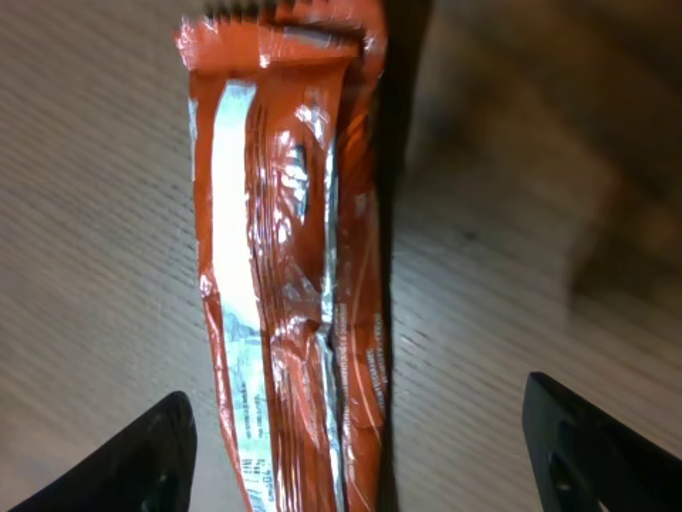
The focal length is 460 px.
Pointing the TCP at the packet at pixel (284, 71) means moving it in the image up.
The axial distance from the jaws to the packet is 29 mm.
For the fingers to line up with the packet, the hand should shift 12 mm to the left.
